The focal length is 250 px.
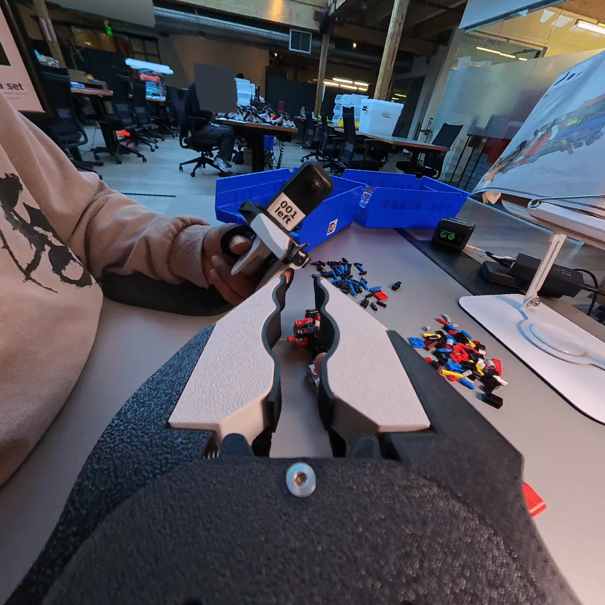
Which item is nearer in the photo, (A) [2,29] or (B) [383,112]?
(A) [2,29]

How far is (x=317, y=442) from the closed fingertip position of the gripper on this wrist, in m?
0.150

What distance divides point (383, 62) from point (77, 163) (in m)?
4.916

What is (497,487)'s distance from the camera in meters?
0.052

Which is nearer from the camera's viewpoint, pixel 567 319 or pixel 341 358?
pixel 341 358

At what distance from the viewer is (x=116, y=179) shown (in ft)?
10.000

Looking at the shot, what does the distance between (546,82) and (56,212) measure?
5623 mm

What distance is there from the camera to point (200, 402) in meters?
0.068

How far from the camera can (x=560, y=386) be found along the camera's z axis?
29.1 centimetres

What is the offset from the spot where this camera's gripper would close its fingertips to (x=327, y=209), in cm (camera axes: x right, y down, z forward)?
(4.7, -16.2, 32.9)

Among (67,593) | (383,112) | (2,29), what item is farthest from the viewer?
(383,112)

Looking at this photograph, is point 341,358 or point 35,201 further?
point 35,201

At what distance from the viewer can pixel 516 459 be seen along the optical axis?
217mm

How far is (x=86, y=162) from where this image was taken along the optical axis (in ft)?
10.570

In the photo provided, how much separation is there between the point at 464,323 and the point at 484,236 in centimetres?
327.6

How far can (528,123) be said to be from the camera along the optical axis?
0.392m

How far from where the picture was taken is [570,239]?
125.08 inches

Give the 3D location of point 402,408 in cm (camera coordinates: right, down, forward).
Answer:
(2.7, 2.8, 6.7)

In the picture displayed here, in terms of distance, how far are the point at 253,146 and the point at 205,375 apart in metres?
3.501

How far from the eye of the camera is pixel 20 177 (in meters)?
0.247

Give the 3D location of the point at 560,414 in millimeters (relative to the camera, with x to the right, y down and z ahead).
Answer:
(271, 118, 267)

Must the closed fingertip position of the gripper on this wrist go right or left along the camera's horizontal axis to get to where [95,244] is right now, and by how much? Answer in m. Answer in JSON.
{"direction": "left", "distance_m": 0.264}

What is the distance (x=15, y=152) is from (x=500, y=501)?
17.02 inches

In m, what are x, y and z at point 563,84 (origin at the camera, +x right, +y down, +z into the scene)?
(0.373, -0.312, 0.363)

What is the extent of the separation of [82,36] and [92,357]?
8.145m

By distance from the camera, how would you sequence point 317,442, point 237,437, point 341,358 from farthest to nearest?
point 317,442 → point 341,358 → point 237,437

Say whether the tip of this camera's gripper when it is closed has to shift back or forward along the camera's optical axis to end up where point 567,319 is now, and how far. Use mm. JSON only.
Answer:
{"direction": "forward", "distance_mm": 253}
